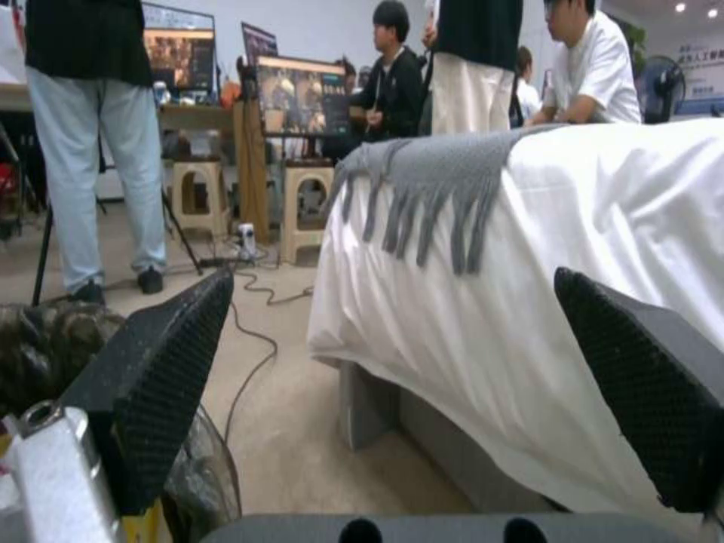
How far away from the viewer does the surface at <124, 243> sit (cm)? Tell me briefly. About 234.8 cm.
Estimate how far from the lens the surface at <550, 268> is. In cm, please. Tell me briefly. About 37.6 cm.
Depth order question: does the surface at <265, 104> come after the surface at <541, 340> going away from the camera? Yes.
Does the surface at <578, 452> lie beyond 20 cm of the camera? Yes.
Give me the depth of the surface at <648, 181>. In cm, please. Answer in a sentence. I'd say 32.3 cm.
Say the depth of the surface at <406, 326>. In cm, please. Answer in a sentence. It's roughly 54.3 cm from the lens.
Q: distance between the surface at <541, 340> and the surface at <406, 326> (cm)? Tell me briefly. Around 20.2 cm.
